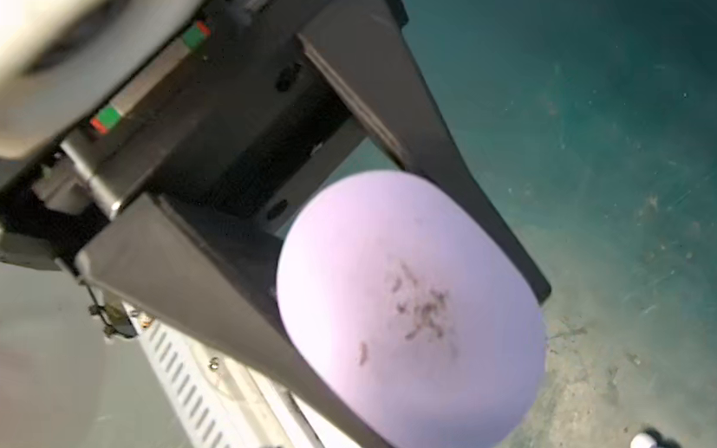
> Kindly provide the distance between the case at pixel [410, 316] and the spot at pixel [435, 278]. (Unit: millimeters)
8 millimeters
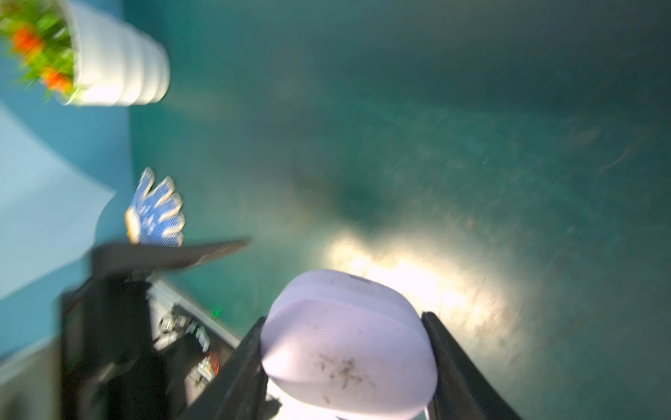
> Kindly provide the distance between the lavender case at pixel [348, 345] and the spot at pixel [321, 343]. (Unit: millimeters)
8 millimeters
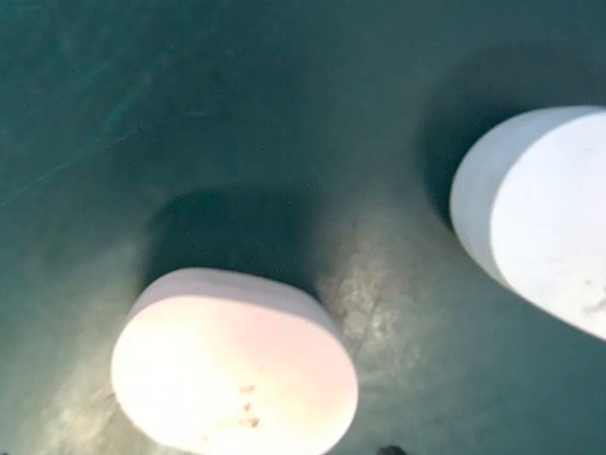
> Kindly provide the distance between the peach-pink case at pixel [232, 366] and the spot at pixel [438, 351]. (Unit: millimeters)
63 millimeters
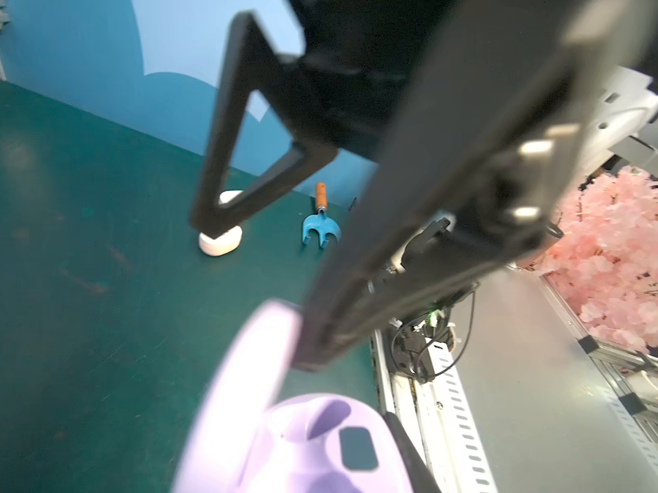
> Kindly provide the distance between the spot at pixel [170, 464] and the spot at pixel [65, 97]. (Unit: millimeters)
642 millimeters
